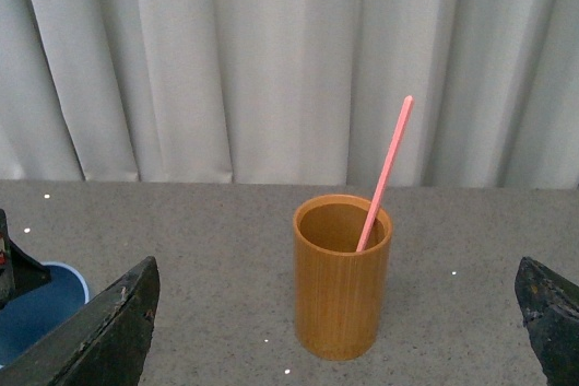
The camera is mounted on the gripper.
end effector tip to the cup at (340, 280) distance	25.4 centimetres
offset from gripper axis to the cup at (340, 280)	2.9 centimetres right and 17.8 centimetres down
